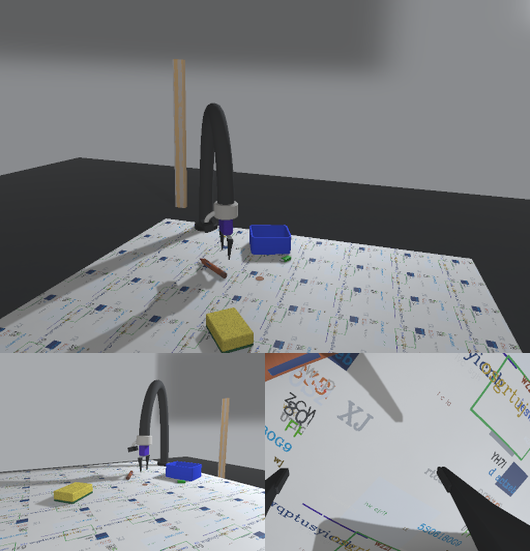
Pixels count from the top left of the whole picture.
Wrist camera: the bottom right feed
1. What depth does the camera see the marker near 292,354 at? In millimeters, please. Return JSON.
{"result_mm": 81}
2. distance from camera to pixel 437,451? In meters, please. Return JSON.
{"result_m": 0.132}
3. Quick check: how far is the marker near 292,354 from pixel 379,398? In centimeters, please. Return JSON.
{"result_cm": 5.0}
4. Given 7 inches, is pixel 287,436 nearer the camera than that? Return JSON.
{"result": true}
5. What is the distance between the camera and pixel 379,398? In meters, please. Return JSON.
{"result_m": 0.113}
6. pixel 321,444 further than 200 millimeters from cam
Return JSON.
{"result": false}
